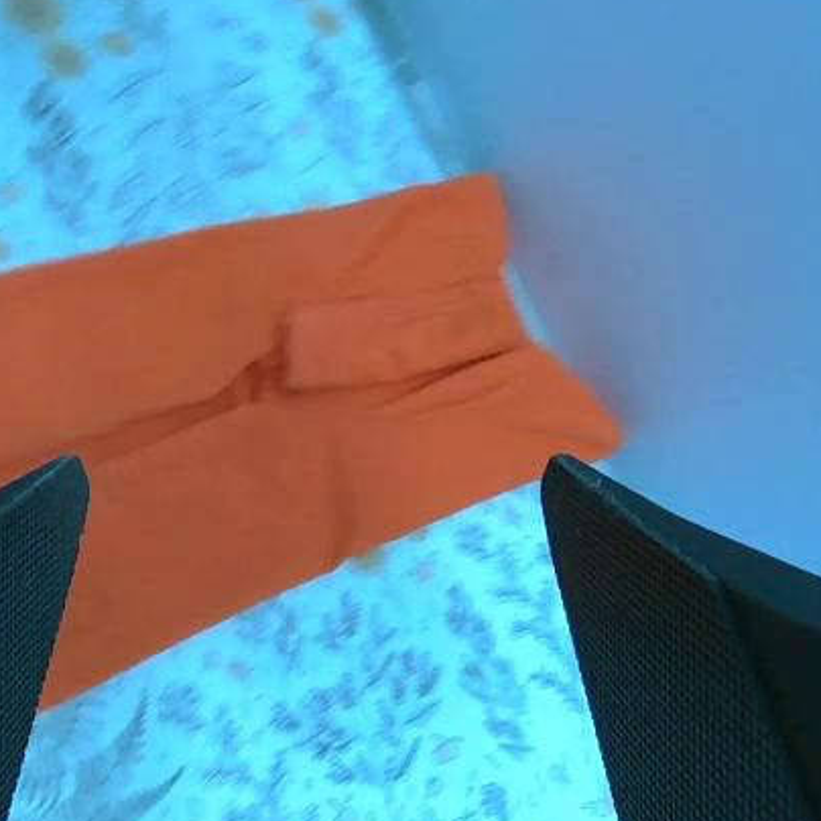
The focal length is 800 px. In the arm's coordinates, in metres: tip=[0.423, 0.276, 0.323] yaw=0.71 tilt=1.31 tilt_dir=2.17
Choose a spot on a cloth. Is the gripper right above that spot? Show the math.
Cloth: at (281, 393)
Where the gripper would land: (103, 631)
Gap right in the image ≈ 0.086 m
Gap up in the image ≈ 0.135 m
Image right, in the arm's axes = (cos(yaw), sin(yaw)) = (cos(0.71), sin(0.71)) = (0.758, 0.652)
Image up, in the arm's axes = (-sin(yaw), cos(yaw)) = (-0.652, 0.758)
Move = gap right × image right + gap up × image up = 0.086 × (0.758, 0.652) + 0.135 × (-0.652, 0.758) = (-0.023, 0.158) m
Target = tip + move = (0.423, 0.276) + (-0.023, 0.158) = (0.400, 0.434) m
Distance to move = √((-0.023)² + 0.158²) = 0.160 m
Lined up (within 0.02 m)? 0.160 ≥ 0.02, so no
